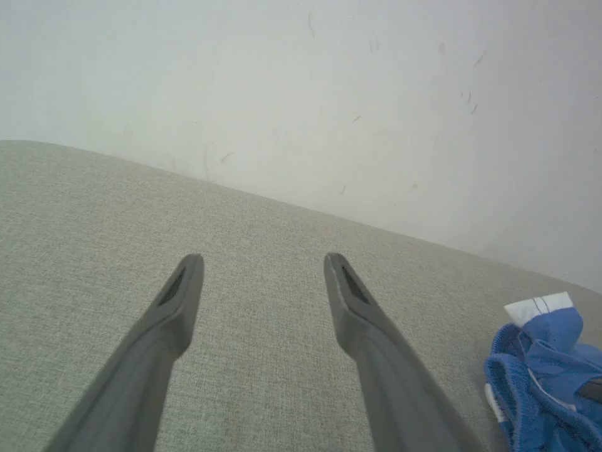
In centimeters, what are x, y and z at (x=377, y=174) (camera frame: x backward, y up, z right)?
(-58.3, 9.5, 14.0)

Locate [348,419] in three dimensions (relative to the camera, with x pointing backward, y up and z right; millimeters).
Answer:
(-193, -118, 29)

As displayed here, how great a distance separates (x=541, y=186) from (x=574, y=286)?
0.665 ft

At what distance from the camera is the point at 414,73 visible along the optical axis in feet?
1.611

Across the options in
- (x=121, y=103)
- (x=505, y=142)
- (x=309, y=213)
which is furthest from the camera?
(x=505, y=142)

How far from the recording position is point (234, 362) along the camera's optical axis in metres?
0.196

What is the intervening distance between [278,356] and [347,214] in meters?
0.443

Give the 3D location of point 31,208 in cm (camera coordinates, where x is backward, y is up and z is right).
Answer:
(-25.9, 1.6, -24.7)

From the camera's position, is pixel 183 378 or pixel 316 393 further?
pixel 316 393

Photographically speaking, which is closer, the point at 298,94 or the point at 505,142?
the point at 298,94

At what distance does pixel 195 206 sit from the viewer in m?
0.349

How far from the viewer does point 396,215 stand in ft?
2.068

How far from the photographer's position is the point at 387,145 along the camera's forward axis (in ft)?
1.818

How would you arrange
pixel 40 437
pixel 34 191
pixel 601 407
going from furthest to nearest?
1. pixel 34 191
2. pixel 601 407
3. pixel 40 437

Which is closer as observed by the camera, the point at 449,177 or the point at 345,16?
the point at 345,16

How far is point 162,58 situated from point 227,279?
0.407m

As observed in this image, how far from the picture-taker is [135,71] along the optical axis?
0.472 metres

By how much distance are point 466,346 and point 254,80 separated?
1.489 feet

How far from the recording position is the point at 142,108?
0.504m

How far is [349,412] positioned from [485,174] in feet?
1.777

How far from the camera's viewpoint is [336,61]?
477 mm

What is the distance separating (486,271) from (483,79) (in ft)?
1.003

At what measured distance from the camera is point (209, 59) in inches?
18.41
